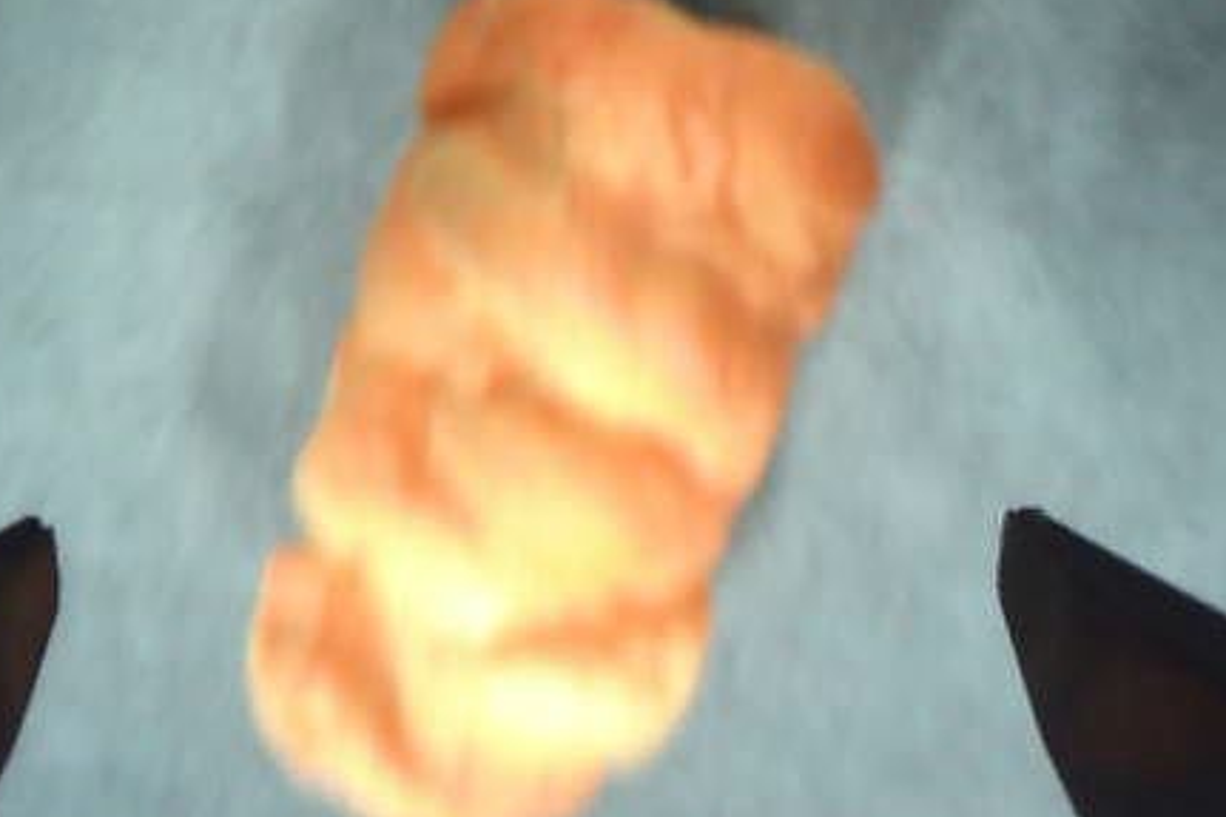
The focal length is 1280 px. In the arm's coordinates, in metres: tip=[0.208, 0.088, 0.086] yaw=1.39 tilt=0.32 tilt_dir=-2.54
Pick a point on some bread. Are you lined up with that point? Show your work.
Bread: at (561, 508)
Where the gripper would land: (575, 486)
Gap right in the picture ≈ -0.002 m
Gap up in the picture ≈ -0.002 m
Picture right, in the arm's axes = (cos(yaw), sin(yaw)) = (cos(1.39), sin(1.39)) = (0.180, 0.984)
Picture up, in the arm's axes = (-sin(yaw), cos(yaw)) = (-0.984, 0.180)
Move = gap right × picture right + gap up × picture up = -0.002 × (0.180, 0.984) + (-0.002) × (-0.984, 0.180) = (0.002, -0.002) m
Goal = tip + move = (0.208, 0.088) + (0.002, -0.002) = (0.210, 0.086) m
Length of the move = √(0.002² + (-0.002)²) = 0.003 m
Lined up (within 0.02 m)? 0.003 < 0.02, so yes
